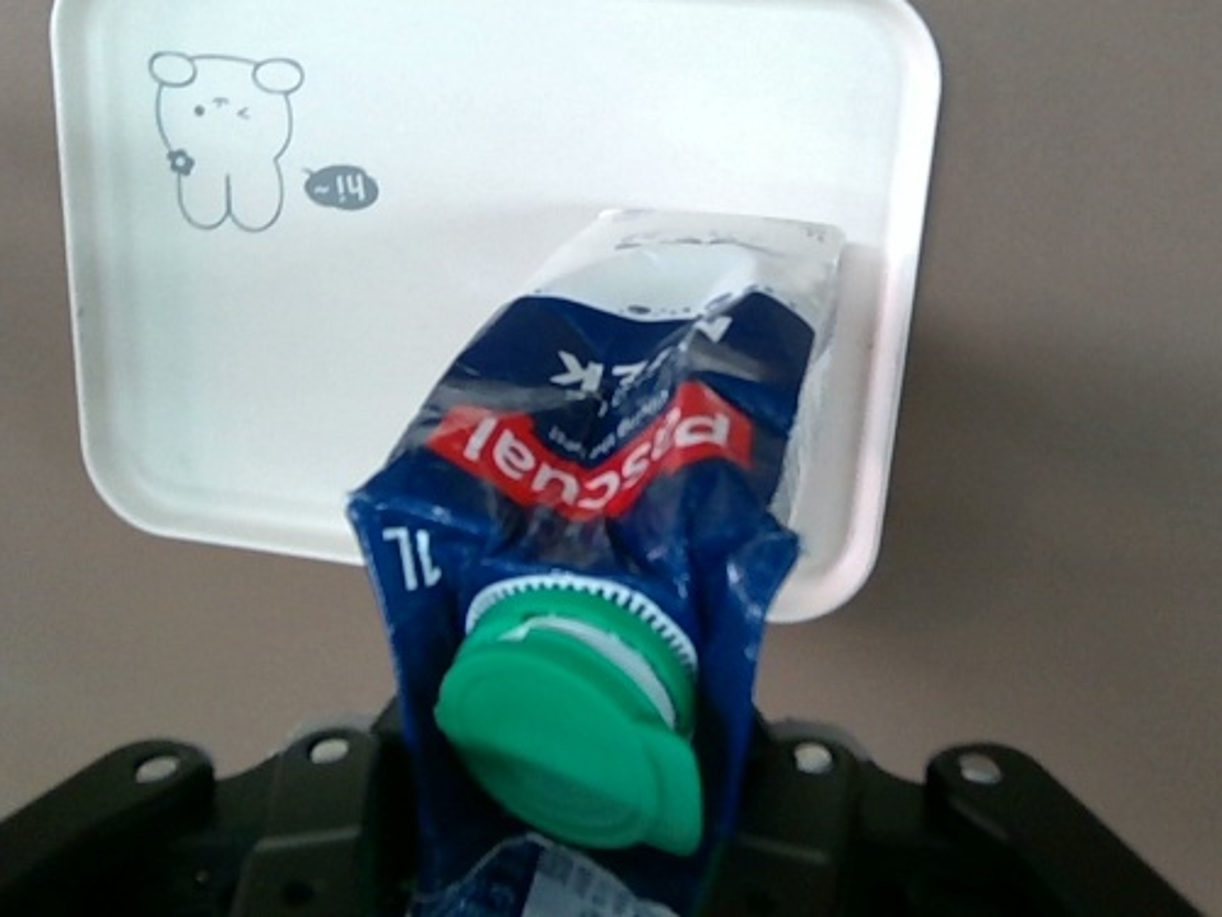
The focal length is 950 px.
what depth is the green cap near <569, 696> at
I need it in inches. The depth is 4 in.
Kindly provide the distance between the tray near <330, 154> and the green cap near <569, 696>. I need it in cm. They're about 28 cm apart.
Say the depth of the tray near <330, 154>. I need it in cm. Estimated at 34 cm.
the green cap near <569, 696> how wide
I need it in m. It's about 0.03 m across.
